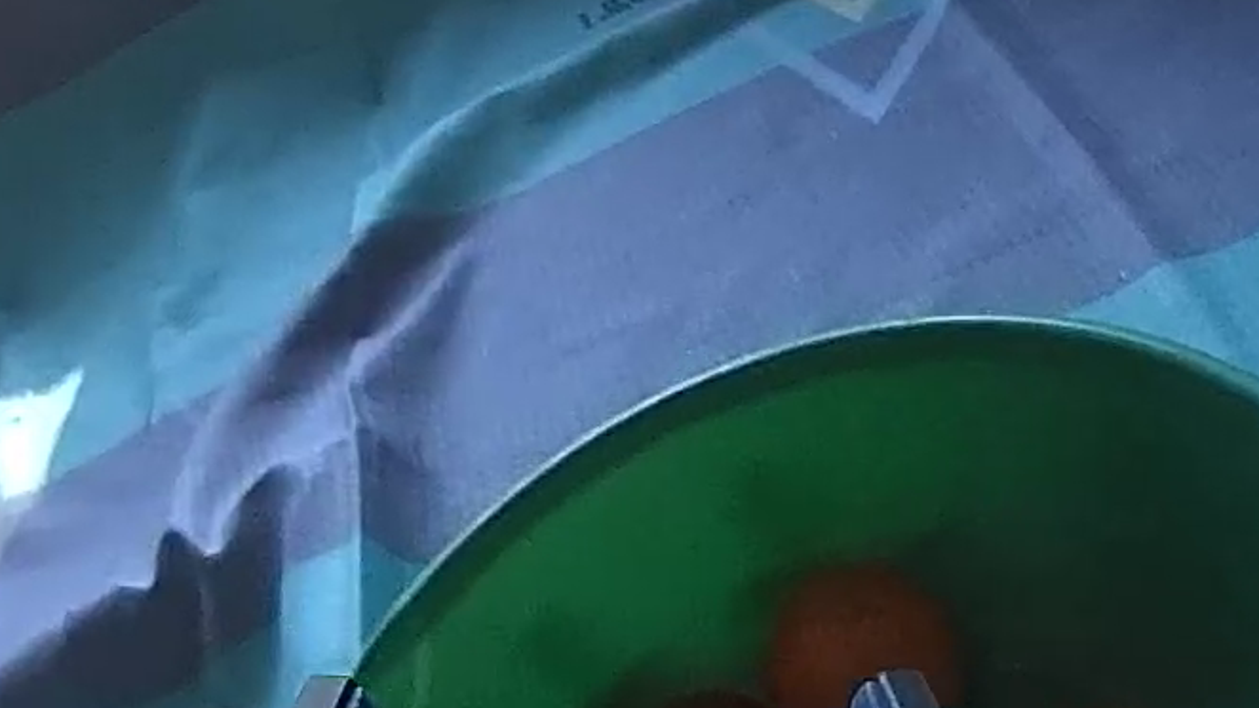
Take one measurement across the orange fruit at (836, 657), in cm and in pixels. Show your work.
Actual size ≈ 4.1 cm
Endpoints: (763, 691), (943, 608)
Size in pixels = √((943 - 763)² + (691 - 608)²) = 198 px
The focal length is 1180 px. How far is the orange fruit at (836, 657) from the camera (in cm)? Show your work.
Depth = focal length · actual size / size in pixels = 1180 · 4.1 / 198 = 24.4 cm
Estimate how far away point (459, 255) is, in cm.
42.5
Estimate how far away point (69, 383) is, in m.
0.510
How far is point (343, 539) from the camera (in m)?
0.313
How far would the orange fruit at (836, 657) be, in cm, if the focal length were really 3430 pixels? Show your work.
Depth = focal length · actual size / size in pixels = 3430 · 4.1 / 198 = 71.0 cm
